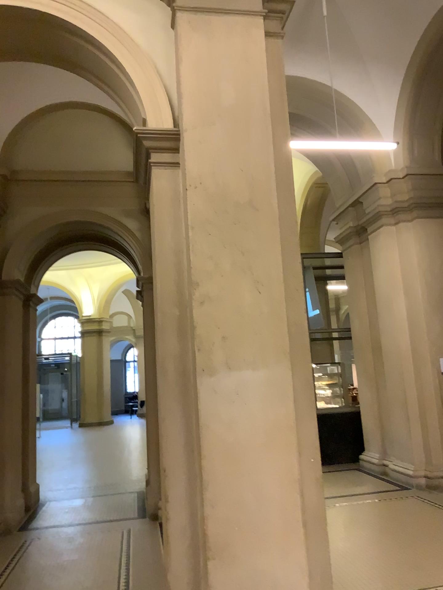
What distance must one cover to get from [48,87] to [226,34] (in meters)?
1.36

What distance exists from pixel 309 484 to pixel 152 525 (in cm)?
123

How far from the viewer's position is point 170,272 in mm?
2883

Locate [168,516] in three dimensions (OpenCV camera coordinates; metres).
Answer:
(-0.29, 1.26, 2.71)

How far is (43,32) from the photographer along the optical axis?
3.20 metres

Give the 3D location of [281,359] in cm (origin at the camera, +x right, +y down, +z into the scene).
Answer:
(34, 39, 273)

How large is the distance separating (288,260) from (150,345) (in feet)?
3.14

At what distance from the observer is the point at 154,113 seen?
119 inches

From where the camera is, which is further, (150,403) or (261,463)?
(150,403)

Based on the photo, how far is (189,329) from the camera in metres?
2.67

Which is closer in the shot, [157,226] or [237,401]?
[237,401]

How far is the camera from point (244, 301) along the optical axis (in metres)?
2.74

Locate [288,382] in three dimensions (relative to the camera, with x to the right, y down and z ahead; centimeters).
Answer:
(38, 52, 274)

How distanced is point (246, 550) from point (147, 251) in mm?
1722

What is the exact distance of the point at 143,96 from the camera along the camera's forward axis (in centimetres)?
303

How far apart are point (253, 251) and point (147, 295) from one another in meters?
0.69

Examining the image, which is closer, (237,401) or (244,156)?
(237,401)

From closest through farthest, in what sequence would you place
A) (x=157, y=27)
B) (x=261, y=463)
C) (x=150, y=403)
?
(x=261, y=463) → (x=150, y=403) → (x=157, y=27)

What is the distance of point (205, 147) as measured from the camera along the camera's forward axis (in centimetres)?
288

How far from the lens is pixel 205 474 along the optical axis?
2568 millimetres

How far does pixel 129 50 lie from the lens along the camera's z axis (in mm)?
3053

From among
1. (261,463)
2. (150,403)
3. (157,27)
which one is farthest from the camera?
(157,27)

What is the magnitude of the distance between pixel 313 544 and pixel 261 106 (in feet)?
8.41
